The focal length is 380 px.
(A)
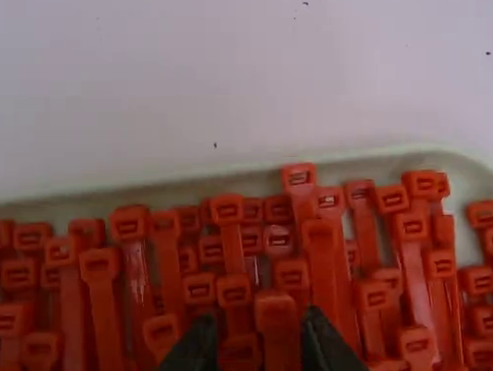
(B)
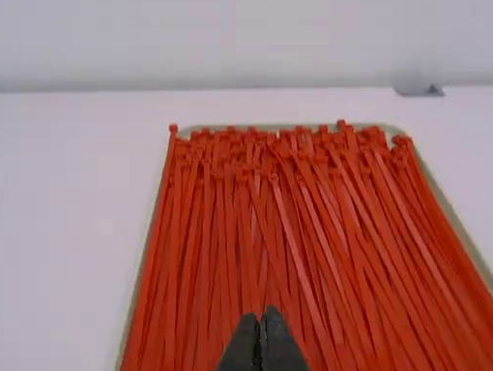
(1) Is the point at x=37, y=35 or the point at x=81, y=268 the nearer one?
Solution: The point at x=81, y=268.
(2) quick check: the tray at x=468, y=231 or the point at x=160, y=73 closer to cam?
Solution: The tray at x=468, y=231.
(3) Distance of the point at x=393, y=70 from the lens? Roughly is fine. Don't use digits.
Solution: Fifty-four centimetres.
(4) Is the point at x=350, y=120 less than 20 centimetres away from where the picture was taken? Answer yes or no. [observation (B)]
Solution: No.
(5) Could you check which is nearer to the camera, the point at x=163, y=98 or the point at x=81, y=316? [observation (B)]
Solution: The point at x=81, y=316.
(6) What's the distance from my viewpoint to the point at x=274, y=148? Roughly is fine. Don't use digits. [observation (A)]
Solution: Thirteen centimetres.
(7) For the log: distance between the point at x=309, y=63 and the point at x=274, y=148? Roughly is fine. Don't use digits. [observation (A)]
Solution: Three centimetres.
